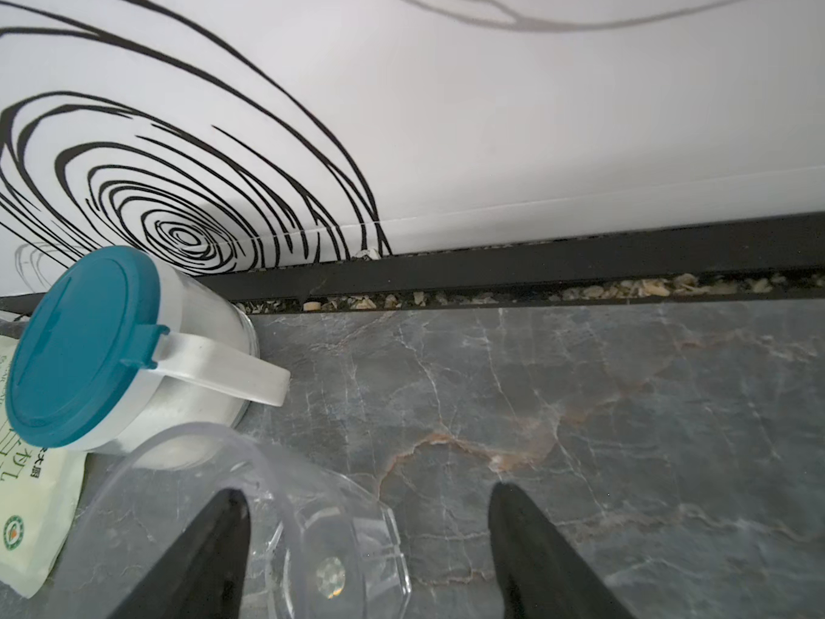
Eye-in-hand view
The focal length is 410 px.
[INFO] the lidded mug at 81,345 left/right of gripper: left
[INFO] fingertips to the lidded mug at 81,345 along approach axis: 7.9 centimetres
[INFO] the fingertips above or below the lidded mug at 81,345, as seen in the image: below
